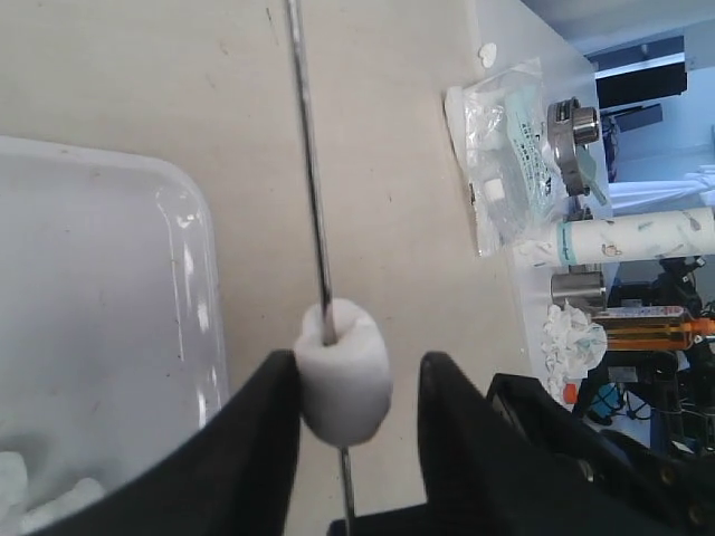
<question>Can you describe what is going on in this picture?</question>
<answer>A thin metal rod runs through a soft white piece close to the camera, with the dark fingers of a gripper below. A white tray holding more white pieces sits on the left of a beige surface. On the right are a plastic bag, a patterned paper roll, metal items, a crumpled tissue and an orange bottle.</answer>
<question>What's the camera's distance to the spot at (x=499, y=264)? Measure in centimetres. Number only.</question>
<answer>73.0</answer>
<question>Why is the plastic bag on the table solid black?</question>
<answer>The plastic bag isn't black; it is clear enough to see through.</answer>
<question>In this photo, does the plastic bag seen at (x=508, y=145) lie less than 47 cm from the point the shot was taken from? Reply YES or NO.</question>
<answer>NO</answer>
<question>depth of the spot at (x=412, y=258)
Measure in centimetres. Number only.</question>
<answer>49.9</answer>
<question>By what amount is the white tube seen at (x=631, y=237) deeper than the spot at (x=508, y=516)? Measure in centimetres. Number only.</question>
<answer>70.1</answer>
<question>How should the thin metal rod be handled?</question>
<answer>Hold the rod steady and keep its ends away from people, since they may be sharp, and avoid shaking off the soft white piece threaded on it.</answer>
